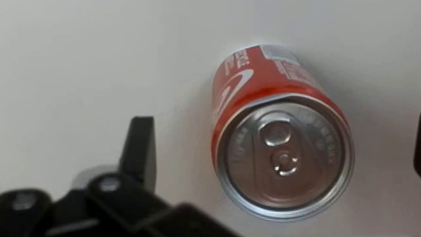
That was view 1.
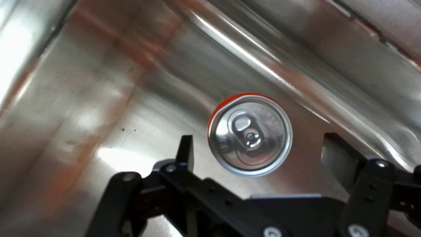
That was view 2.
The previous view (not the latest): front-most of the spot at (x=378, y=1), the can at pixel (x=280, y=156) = The can at pixel (x=280, y=156).
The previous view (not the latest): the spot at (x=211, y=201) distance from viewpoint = 31.7 cm.
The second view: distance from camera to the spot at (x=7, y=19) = 13.2 cm.
